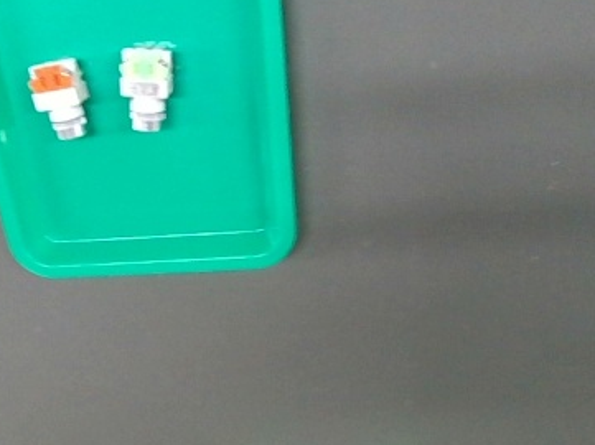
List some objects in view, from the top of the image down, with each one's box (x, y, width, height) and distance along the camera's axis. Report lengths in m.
1. small white connector: [120, 46, 53, 86]; 0.507 m
2. small white connector: [28, 58, 61, 82]; 0.521 m

